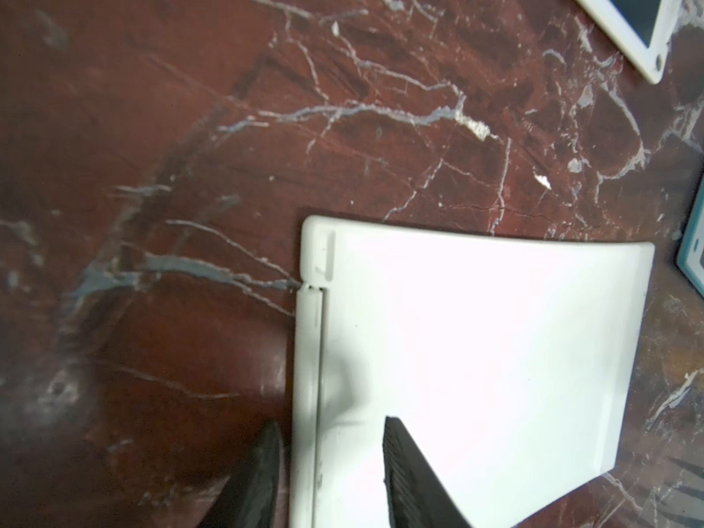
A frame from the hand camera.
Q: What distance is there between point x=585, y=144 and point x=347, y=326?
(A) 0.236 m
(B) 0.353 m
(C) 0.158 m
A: (C)
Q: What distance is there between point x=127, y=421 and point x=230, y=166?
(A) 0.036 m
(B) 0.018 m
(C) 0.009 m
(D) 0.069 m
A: (D)
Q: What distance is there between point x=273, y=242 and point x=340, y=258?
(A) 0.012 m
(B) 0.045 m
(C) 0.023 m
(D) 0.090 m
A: (C)
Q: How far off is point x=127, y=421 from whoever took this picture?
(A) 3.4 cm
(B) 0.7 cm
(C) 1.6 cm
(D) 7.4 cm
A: (D)
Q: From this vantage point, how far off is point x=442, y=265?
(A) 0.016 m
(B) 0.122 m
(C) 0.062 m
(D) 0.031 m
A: (B)
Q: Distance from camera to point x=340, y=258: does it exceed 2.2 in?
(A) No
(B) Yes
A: (B)
